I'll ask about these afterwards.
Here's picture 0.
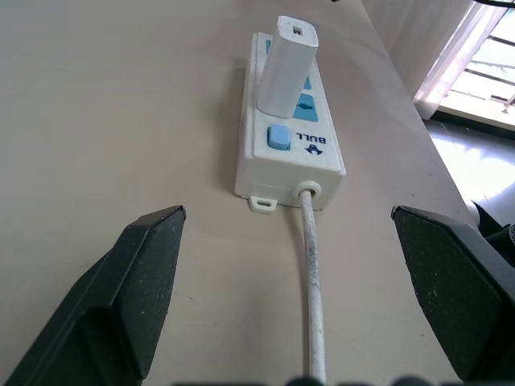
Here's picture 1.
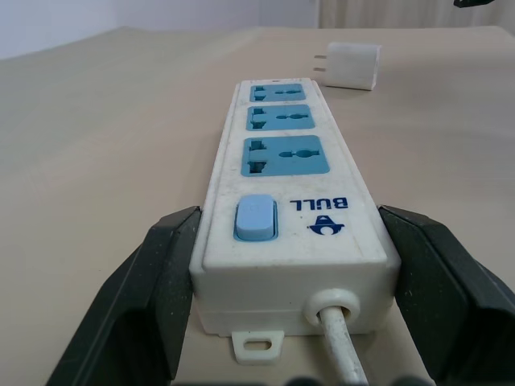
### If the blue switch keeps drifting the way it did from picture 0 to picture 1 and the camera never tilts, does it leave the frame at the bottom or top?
Bottom.

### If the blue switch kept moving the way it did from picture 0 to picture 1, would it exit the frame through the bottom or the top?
The bottom.

